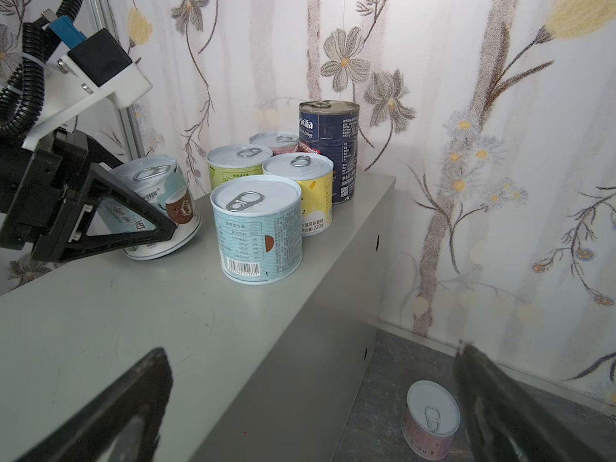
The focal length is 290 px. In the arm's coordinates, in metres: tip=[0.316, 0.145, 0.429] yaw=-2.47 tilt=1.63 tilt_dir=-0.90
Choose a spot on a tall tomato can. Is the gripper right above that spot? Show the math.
Tall tomato can: at (327, 149)
Spot straight below the gripper: below the image
Error right in the image: about 0.022 m
Error up in the image: about 0.258 m
Image right, in the arm's axes = (cos(yaw), sin(yaw)) = (cos(-2.47), sin(-2.47)) = (-0.783, -0.622)
Image up, in the arm's axes = (-sin(yaw), cos(yaw)) = (0.622, -0.783)
Move = error right * image right + error up * image up = 0.022 * (-0.783, -0.622) + 0.258 * (0.622, -0.783) = (0.143, -0.216) m
New position = tip + move = (0.316, 0.145) + (0.143, -0.216) = (0.459, -0.071) m
Length of the move = sqrt(0.143^2 + (-0.216)^2) = 0.259 m
Lined up (within 0.02 m)? 0.259 >= 0.02, so no
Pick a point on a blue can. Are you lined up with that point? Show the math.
Blue can: at (151, 177)
Spot straight below the gripper: below the image
Error right in the image: about -0.137 m
Error up in the image: about 0.174 m
Image right, in the arm's axes = (cos(yaw), sin(yaw)) = (cos(-2.47), sin(-2.47)) = (-0.783, -0.622)
Image up, in the arm's axes = (-sin(yaw), cos(yaw)) = (0.622, -0.783)
Move = error right * image right + error up * image up = -0.137 * (-0.783, -0.622) + 0.174 * (0.622, -0.783) = (0.215, -0.051) m
New position = tip + move = (0.316, 0.145) + (0.215, -0.051) = (0.531, 0.094) m
Length of the move = sqrt(0.215^2 + (-0.051)^2) = 0.221 m
Lined up (within 0.02 m)? 0.221 >= 0.02, so no
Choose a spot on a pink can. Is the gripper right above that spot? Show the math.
Pink can: at (429, 419)
Spot straight below the gripper: below the image
Error right in the image: about 0.176 m
Error up in the image: about 0.200 m
Image right, in the arm's axes = (cos(yaw), sin(yaw)) = (cos(-2.47), sin(-2.47)) = (-0.783, -0.622)
Image up, in the arm's axes = (-sin(yaw), cos(yaw)) = (0.622, -0.783)
Move = error right * image right + error up * image up = 0.176 * (-0.783, -0.622) + 0.200 * (0.622, -0.783) = (-0.013, -0.266) m
New position = tip + move = (0.316, 0.145) + (-0.013, -0.266) = (0.303, -0.121) m
Length of the move = sqrt((-0.013)^2 + (-0.266)^2) = 0.266 m
Lined up (within 0.02 m)? 0.266 >= 0.02, so no
